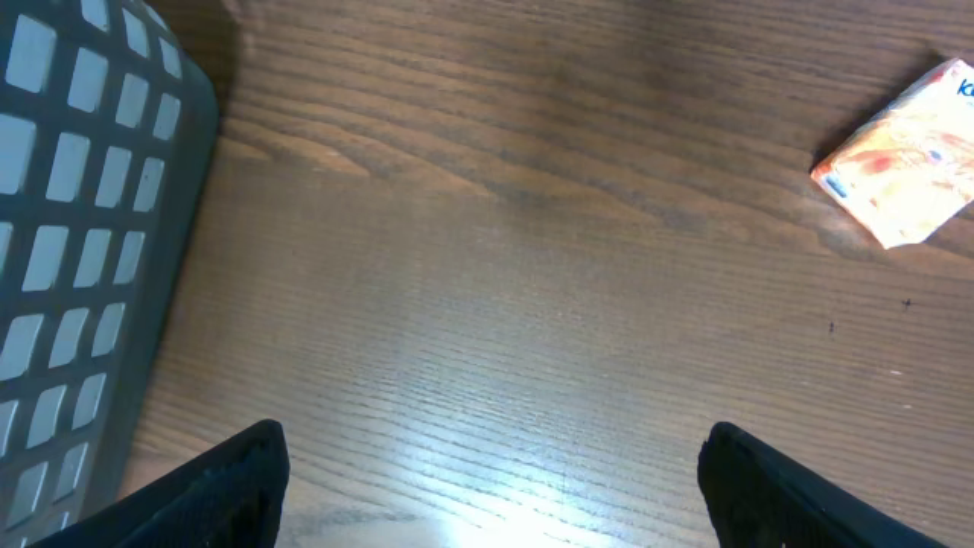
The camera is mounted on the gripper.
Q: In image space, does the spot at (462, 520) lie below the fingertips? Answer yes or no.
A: Yes
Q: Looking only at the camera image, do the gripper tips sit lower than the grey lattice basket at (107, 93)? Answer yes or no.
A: Yes
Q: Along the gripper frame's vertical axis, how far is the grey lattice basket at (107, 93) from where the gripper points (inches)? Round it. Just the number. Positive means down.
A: -2
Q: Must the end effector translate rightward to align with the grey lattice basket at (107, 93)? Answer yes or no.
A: No
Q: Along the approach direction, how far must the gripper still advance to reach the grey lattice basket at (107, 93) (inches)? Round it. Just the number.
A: 5
